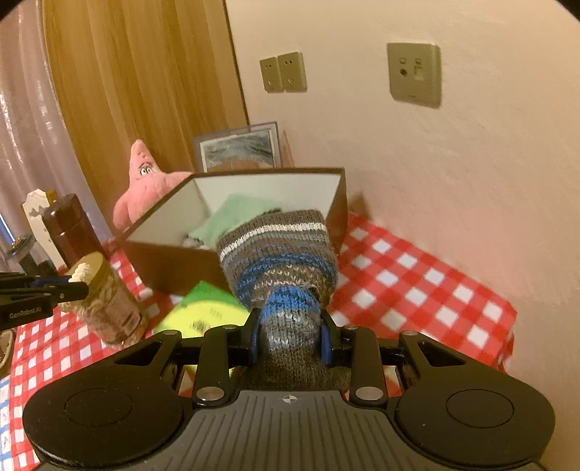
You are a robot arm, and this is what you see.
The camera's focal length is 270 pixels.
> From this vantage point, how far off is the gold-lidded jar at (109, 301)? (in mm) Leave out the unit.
326
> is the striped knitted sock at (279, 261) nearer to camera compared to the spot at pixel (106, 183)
Yes.
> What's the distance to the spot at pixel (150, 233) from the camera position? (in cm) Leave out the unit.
47.4
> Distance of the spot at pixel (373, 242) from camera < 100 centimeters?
Yes.
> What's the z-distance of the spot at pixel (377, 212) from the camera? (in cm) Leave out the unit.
50.1
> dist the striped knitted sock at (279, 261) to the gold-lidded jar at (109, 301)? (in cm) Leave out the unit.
31.8
